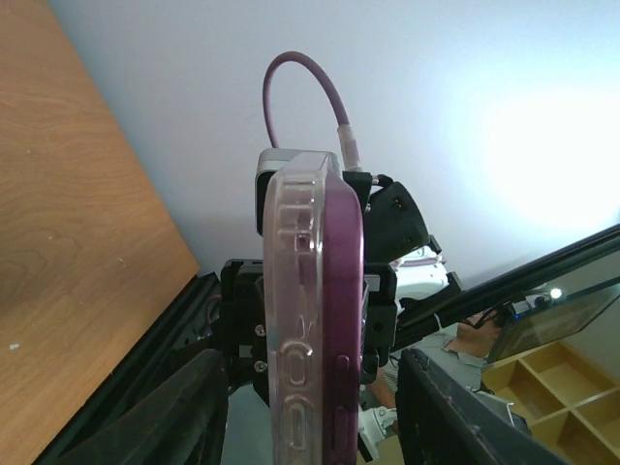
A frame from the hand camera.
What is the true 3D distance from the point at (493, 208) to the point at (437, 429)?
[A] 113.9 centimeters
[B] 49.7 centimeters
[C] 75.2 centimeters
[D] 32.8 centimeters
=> [C]
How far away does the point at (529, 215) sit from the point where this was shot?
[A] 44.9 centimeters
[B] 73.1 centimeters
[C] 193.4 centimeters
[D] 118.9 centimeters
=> [B]
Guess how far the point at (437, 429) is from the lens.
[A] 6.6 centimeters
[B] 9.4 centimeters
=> [A]
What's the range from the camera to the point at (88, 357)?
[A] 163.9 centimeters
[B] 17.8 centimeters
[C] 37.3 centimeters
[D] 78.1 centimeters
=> [C]
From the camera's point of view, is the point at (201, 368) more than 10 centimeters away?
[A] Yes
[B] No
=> [B]
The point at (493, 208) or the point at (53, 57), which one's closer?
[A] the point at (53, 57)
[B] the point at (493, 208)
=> [A]
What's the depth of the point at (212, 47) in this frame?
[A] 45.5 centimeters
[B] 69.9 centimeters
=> [B]
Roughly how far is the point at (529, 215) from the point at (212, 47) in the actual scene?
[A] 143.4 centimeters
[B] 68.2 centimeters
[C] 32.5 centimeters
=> [B]
